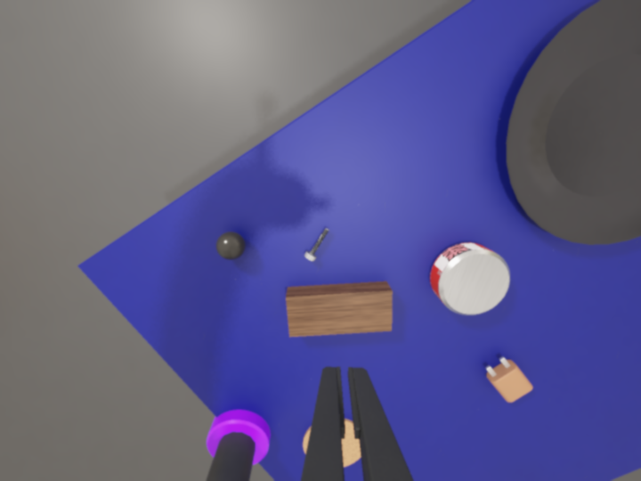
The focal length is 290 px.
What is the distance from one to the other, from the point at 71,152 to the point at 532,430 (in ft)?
4.318

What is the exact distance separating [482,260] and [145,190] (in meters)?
0.982

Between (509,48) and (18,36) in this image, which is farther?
(18,36)

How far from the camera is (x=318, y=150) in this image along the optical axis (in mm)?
333

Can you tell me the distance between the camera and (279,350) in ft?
1.329

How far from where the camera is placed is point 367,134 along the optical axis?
32.9 cm

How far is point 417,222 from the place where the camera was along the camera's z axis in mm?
358

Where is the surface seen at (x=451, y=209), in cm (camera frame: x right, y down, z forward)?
(15.9, -3.7, 35.5)

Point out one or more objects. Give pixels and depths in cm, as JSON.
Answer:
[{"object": "charger", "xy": [508, 380], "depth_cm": 40.1}, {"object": "block", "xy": [339, 308], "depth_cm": 35.7}, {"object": "can", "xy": [470, 279], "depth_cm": 34.2}, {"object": "bolt", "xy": [312, 253], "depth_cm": 35.7}, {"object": "ball", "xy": [231, 245], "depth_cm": 32.9}, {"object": "plate", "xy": [582, 129], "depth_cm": 32.8}]

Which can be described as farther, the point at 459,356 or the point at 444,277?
the point at 459,356

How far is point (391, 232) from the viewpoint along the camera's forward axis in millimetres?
361

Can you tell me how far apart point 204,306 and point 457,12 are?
44.0 centimetres

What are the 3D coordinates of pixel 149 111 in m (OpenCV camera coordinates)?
(-0.514, -0.386, 0.882)

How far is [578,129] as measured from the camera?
32.8cm

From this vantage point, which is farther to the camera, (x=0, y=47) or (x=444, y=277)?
(x=0, y=47)

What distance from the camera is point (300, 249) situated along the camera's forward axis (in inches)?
14.39

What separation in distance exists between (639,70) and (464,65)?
187 millimetres

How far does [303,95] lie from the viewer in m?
0.877
